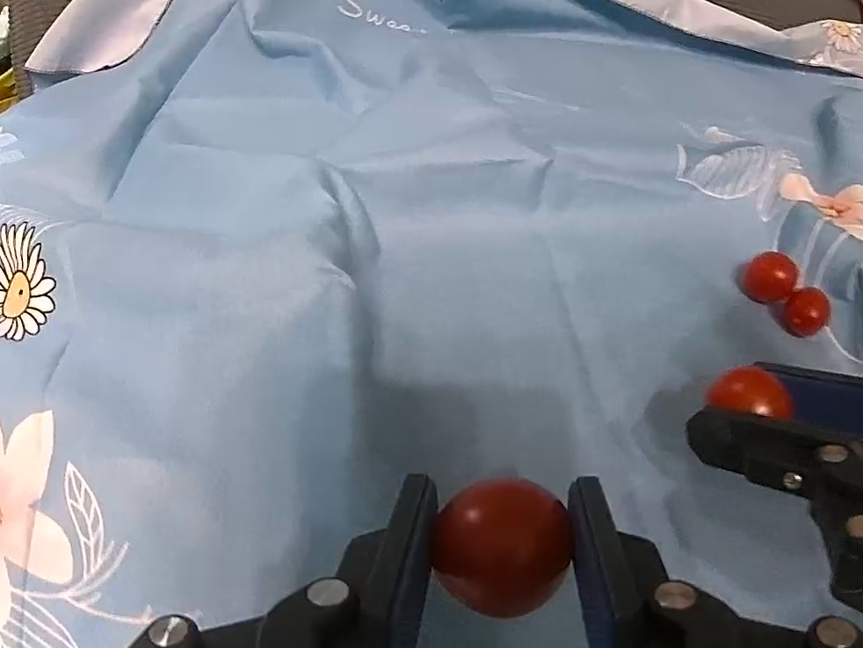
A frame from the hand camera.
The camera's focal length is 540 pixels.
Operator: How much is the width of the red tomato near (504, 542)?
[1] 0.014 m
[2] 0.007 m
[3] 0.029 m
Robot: [3] 0.029 m
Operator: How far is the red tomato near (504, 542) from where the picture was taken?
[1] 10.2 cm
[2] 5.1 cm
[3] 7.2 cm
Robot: [1] 10.2 cm
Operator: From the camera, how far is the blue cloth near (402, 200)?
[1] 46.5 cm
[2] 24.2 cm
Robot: [2] 24.2 cm
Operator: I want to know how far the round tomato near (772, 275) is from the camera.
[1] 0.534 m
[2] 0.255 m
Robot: [2] 0.255 m
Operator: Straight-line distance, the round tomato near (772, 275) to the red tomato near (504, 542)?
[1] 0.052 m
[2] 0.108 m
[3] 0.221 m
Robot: [3] 0.221 m
